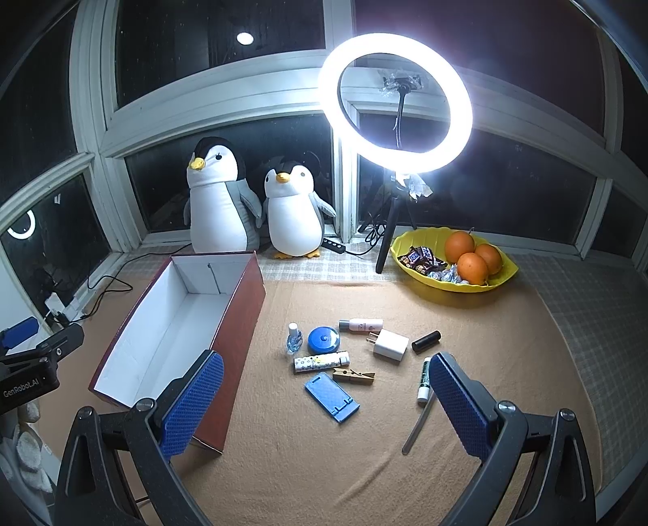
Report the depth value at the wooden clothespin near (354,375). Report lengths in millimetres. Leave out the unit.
331
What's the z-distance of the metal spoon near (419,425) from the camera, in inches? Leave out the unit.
10.8
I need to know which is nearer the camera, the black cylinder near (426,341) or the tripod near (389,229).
black cylinder
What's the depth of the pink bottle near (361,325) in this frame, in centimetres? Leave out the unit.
39.5
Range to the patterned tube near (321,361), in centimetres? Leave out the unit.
35.4
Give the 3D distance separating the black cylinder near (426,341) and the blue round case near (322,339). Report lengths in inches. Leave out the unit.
6.5
